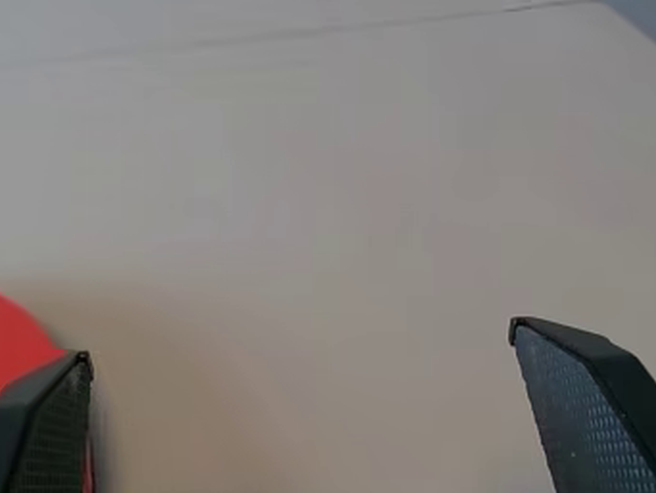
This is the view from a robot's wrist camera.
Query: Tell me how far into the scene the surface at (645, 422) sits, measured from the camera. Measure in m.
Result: About 0.095 m
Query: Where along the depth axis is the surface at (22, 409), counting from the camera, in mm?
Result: About 103 mm
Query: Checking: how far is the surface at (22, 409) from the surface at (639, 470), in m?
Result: About 0.082 m
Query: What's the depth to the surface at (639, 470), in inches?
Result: About 3.5 in
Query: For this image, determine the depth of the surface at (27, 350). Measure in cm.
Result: About 21.3 cm
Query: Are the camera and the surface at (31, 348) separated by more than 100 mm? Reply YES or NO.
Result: YES
